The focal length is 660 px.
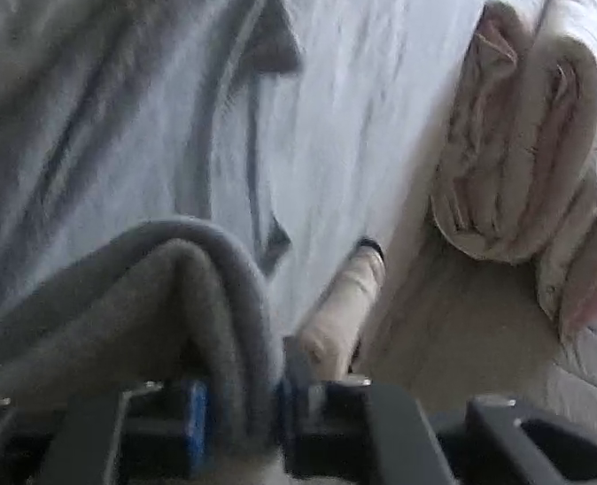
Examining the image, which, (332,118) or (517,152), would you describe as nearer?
(332,118)

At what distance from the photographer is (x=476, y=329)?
1.274m

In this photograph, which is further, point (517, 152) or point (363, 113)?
point (517, 152)

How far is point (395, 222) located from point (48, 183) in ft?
2.557

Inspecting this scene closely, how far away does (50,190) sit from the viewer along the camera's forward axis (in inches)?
7.01

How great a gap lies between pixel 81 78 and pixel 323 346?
480 millimetres

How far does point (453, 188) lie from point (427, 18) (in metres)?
0.615

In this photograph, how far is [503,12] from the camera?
104.2 cm

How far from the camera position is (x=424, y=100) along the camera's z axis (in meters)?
0.776

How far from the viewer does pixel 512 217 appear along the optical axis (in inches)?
47.57

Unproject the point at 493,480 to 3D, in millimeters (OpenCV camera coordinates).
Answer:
(27, 33, 84)

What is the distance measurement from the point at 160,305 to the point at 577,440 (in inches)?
3.74

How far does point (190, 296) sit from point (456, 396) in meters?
1.112

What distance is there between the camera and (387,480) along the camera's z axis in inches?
3.02

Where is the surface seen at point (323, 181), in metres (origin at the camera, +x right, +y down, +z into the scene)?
(0.019, -0.046, 0.505)

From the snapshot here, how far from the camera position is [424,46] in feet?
2.188

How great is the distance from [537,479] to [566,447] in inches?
0.56

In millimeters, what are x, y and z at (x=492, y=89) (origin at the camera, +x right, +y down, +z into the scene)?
(331, -253, 1072)

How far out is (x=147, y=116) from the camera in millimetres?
211

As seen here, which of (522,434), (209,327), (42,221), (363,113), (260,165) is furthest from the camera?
(363,113)

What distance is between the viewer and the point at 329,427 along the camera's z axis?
10.3 centimetres

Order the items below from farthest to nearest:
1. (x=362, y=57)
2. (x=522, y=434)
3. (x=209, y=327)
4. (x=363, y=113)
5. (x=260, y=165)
(x=363, y=113)
(x=362, y=57)
(x=260, y=165)
(x=209, y=327)
(x=522, y=434)

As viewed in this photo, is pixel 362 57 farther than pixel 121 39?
Yes
